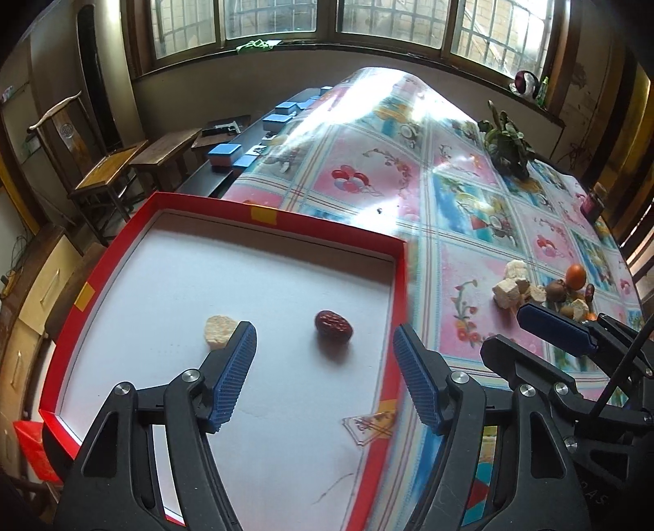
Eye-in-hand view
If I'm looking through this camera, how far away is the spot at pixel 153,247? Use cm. 21.1 cm.
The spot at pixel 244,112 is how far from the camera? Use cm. 121.5 cm.
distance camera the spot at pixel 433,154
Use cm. 35.3 cm.
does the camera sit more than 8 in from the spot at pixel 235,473 No.
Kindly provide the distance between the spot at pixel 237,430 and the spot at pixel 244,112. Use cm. 153.7 cm.
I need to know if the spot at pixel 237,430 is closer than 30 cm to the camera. Yes.
